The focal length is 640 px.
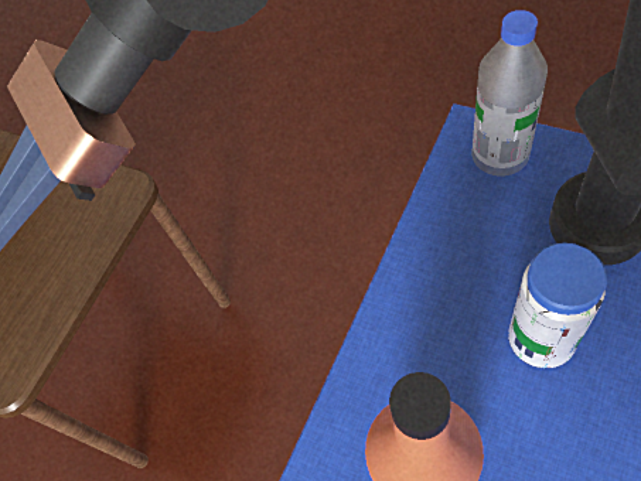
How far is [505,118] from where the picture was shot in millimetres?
639

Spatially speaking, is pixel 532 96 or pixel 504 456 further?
pixel 532 96

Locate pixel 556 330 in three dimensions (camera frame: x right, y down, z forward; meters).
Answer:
(0.194, 0.074, 0.519)

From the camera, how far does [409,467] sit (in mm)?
362

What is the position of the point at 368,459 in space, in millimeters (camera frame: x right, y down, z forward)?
(31, 141, 404)

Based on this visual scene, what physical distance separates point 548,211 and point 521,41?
0.20 m

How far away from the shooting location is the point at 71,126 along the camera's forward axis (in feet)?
1.26

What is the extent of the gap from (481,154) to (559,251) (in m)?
0.22

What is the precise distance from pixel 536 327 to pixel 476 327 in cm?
10.9

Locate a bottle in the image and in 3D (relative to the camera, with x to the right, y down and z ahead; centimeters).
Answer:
[425, 457], at (5.8, 12.1, 34.9)

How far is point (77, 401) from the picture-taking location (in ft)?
4.53

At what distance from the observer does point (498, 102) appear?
2.050ft

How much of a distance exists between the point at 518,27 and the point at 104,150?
15.04 inches

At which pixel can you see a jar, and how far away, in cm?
(556, 304), 49.0 cm

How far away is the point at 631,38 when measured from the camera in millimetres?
440

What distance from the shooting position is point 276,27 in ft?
6.13

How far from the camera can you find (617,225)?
61.7 cm
